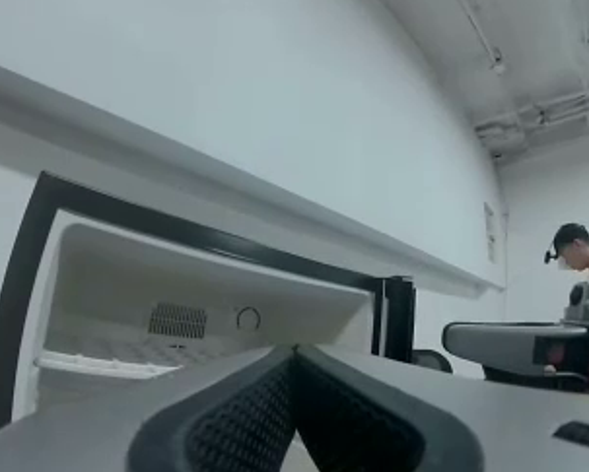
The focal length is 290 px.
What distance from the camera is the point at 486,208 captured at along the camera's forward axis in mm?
2265

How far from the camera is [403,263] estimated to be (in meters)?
1.390

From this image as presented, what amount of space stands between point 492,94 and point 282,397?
2907mm

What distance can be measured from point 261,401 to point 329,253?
3.234 ft

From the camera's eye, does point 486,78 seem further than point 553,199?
No

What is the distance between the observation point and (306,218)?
1002 millimetres

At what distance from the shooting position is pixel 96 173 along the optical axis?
0.586 m

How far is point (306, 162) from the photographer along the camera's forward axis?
2.880ft

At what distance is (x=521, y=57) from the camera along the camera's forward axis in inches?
68.85

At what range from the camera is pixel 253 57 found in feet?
2.563

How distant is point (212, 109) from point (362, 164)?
62.5 cm

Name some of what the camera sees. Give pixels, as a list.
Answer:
- person (574, 261)

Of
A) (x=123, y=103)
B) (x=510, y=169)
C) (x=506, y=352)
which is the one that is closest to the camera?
(x=506, y=352)

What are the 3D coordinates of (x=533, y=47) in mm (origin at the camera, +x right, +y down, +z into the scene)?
(1903, -1434, 1637)

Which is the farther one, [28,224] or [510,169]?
[510,169]

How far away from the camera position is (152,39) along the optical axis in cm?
57.3

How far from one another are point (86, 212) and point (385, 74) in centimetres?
155.2

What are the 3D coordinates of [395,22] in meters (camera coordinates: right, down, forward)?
(0.685, -1.421, 1.601)
